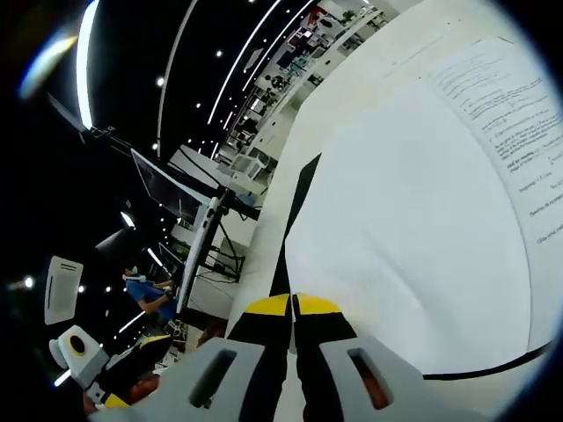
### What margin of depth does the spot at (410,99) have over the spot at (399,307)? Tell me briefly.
Roughly 66mm.

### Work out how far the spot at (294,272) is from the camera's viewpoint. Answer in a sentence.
The spot at (294,272) sits about 233mm away.

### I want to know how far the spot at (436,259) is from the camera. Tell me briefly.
Approximately 86mm.

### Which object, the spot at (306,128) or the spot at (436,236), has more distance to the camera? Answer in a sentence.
The spot at (306,128) lies farther out.

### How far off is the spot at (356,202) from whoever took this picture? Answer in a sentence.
Its depth is about 190mm.

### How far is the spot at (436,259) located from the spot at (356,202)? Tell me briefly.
~113mm

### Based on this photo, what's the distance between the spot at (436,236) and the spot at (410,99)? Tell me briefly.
Around 180mm.

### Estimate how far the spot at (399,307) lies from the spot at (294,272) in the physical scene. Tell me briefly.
Around 154mm, point to point.

